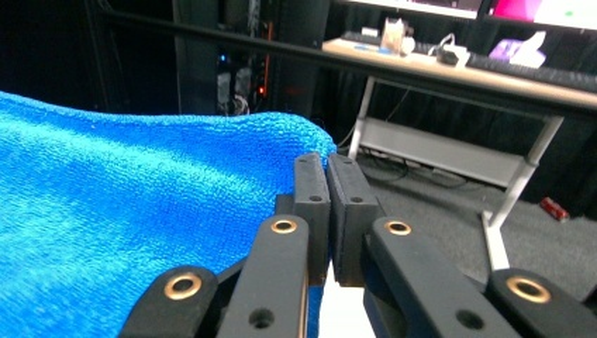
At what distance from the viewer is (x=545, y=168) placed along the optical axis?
1.625 m

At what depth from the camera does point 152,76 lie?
1418 millimetres

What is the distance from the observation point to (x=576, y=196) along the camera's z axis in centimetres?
160.6

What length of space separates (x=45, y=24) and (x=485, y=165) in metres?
1.846

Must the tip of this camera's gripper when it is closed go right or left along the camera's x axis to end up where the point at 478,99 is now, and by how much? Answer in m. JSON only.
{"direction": "right", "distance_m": 0.462}

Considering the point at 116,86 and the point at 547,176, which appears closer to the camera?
the point at 116,86

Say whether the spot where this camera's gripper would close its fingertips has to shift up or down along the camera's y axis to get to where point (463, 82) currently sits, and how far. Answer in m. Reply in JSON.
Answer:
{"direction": "up", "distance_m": 0.237}

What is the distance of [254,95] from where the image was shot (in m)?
1.922

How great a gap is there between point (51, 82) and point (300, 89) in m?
1.021

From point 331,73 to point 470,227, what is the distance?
111.7cm

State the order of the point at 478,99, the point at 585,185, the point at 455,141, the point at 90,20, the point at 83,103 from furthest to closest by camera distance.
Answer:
the point at 585,185 > the point at 455,141 > the point at 83,103 > the point at 90,20 > the point at 478,99

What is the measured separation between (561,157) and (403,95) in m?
0.867

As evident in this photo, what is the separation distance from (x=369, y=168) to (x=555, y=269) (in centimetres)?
97.1

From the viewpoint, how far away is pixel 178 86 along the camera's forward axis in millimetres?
1409

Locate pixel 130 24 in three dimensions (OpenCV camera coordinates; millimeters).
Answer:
(-615, -535, 1115)

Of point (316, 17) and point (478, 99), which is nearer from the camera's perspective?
point (478, 99)

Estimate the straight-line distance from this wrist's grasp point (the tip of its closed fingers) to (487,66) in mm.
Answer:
1097

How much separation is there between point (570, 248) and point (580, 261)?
0.080 metres

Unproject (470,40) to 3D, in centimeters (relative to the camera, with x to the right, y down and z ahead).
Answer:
(85.7, -64.0, 149.4)

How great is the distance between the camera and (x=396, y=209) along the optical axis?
1.533 m

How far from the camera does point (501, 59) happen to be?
104.2 cm

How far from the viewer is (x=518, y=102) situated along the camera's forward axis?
75.5 centimetres

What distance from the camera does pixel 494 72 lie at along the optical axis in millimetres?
965

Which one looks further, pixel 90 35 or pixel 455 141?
pixel 455 141

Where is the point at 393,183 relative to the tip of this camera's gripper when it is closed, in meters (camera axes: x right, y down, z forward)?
(0.538, 0.070, 1.620)

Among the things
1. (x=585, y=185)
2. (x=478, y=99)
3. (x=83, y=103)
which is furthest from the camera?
(x=585, y=185)

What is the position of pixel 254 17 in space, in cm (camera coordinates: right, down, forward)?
(-24.9, -88.2, 176.2)
